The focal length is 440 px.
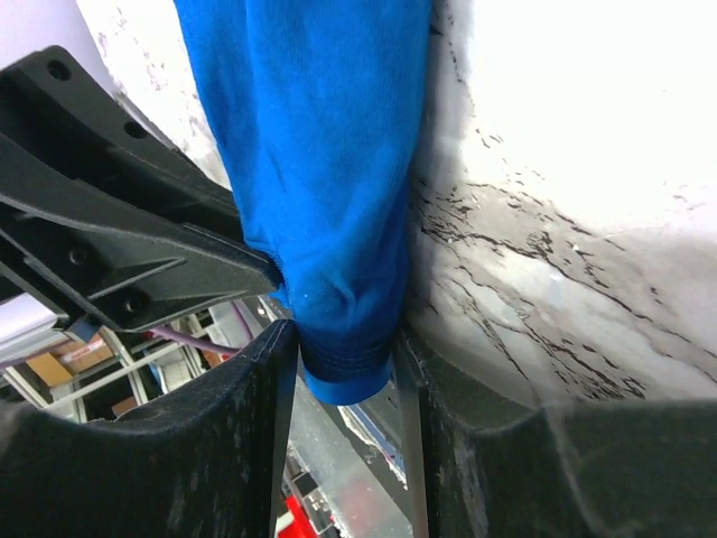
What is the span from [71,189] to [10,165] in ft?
0.063

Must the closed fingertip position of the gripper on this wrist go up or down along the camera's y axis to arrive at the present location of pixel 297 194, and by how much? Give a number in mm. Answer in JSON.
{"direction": "up", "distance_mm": 36}

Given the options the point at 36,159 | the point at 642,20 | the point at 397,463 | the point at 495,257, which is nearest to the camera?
the point at 642,20

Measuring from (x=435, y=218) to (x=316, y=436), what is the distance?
37.6cm

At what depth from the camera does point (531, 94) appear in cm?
6.9

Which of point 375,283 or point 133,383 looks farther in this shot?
point 133,383

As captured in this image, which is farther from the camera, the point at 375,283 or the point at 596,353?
the point at 375,283

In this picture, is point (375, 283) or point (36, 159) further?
point (36, 159)

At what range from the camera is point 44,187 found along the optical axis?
0.148 metres

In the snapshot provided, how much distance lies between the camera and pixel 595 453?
1.19 inches

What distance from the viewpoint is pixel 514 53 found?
69 millimetres

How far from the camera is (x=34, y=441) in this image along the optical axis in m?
0.036

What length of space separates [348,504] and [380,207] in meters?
0.454

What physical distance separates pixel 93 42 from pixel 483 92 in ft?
2.240

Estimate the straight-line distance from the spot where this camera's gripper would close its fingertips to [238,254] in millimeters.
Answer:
47

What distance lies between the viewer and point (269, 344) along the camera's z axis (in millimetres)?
115

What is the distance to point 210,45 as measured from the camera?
3.80 inches

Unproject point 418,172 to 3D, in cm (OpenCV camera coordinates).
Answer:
(1.3, -2.4, 10.4)

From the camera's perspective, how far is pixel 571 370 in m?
0.090

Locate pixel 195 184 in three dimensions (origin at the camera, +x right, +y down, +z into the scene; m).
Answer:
(-0.066, -0.035, 0.174)

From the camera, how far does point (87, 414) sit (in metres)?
2.861

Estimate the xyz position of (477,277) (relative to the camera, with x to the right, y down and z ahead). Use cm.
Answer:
(2.7, 0.1, 10.3)

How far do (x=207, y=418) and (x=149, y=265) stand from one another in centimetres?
11.7

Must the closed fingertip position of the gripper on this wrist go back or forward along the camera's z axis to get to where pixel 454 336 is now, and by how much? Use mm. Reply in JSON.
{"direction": "back", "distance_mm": 25}

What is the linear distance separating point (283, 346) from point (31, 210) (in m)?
0.101

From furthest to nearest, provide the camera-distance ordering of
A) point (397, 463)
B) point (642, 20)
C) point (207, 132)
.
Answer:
point (207, 132) > point (397, 463) > point (642, 20)

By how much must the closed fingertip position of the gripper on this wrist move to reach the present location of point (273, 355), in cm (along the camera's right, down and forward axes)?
(-1.6, 0.1, -4.1)
